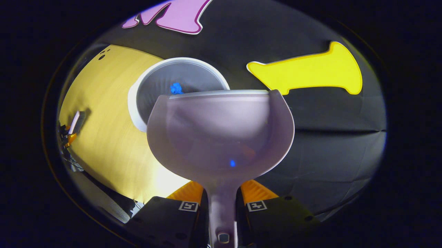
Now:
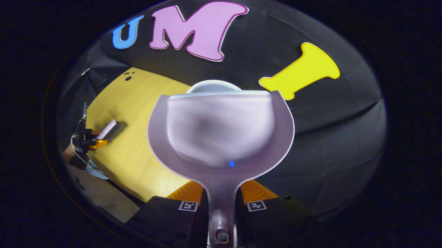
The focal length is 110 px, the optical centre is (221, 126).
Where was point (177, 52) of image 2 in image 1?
[146, 26]
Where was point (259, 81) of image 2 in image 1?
[248, 66]
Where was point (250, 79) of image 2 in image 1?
[236, 61]
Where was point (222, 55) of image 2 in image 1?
[200, 26]
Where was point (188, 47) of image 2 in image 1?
[158, 20]
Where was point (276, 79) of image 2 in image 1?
[273, 68]
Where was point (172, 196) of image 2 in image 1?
on the gripper
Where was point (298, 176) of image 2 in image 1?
[269, 174]
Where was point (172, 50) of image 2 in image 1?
[141, 26]
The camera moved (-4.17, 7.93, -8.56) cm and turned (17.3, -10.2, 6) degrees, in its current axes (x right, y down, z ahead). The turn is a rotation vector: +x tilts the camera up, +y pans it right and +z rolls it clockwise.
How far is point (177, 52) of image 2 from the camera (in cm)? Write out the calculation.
In image 1: (146, 26)
Lens distortion: too large to triangulate
Depth by eye ≈ 32.4 cm
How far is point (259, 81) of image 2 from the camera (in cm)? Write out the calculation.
In image 1: (248, 66)
Lens distortion: too large to triangulate
Depth by eye ≈ 36.0 cm
